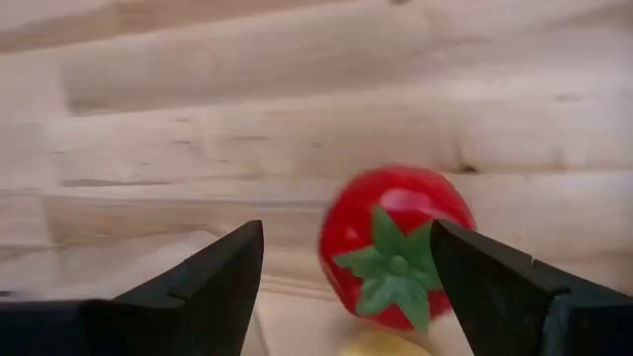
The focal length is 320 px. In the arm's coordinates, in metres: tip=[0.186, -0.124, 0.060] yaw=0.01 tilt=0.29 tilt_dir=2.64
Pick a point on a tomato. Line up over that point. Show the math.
Tomato: at (397, 246)
Spot straight below the gripper: (363, 212)
Gap right in the image ≈ 0.015 m
Gap up in the image ≈ -0.011 m
Image right, in the arm's axes = (cos(yaw), sin(yaw)) = (cos(0.01), sin(0.01)) = (1.000, 0.010)
Image up, in the arm's axes = (-sin(yaw), cos(yaw)) = (-0.010, 1.000)
Move = gap right × image right + gap up × image up = 0.015 × (1.000, 0.010) + (-0.011) × (-0.010, 1.000) = (0.015, -0.011) m
New position = tip + move = (0.186, -0.124) + (0.015, -0.011) = (0.201, -0.135) m
Length of the move = √(0.015² + (-0.011)²) = 0.019 m
Lined up before moving (within 0.02 m)? 0.019 < 0.02, so yes
